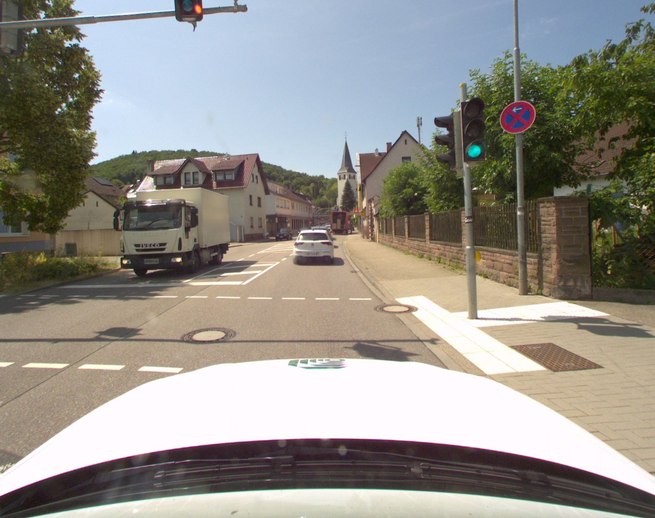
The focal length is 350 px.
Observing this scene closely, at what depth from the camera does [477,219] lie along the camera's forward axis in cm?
958

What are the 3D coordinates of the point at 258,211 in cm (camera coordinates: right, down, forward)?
(-983, -667, 4834)

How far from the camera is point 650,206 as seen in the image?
252 inches

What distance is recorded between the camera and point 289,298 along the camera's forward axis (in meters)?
7.74

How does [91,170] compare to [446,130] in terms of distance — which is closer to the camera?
[446,130]

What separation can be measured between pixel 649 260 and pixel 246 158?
1786 inches

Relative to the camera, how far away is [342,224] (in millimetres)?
63024

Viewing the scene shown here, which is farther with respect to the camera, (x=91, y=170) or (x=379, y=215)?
(x=379, y=215)

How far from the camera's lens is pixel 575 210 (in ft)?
20.3

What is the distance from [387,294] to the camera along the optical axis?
785 centimetres

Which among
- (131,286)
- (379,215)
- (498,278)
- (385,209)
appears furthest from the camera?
(379,215)

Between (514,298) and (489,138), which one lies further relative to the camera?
(489,138)

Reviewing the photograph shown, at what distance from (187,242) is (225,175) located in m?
34.9

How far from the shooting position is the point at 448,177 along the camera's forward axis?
41.4ft

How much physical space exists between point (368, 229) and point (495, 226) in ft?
100

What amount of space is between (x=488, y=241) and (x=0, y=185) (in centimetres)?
1725

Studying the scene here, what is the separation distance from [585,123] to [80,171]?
1405cm

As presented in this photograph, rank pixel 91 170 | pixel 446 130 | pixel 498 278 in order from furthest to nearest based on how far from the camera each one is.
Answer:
1. pixel 91 170
2. pixel 498 278
3. pixel 446 130

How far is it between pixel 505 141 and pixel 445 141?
8.03 feet

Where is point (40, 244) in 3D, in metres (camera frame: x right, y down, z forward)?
(-15.50, -0.81, 18.21)

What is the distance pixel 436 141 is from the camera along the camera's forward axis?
5.70 meters

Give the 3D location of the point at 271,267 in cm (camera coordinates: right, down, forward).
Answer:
(-222, 29, 1363)

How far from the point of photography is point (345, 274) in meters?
11.6
